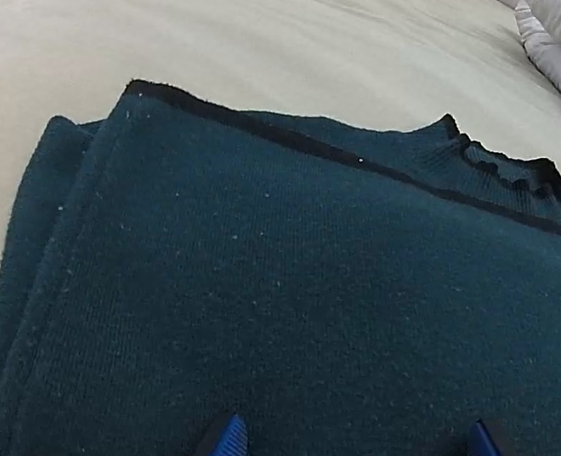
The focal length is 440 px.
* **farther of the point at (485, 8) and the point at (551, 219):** The point at (485, 8)
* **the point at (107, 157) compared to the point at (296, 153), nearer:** The point at (107, 157)
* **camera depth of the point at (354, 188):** 194 millimetres
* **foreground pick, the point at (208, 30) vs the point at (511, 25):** The point at (208, 30)
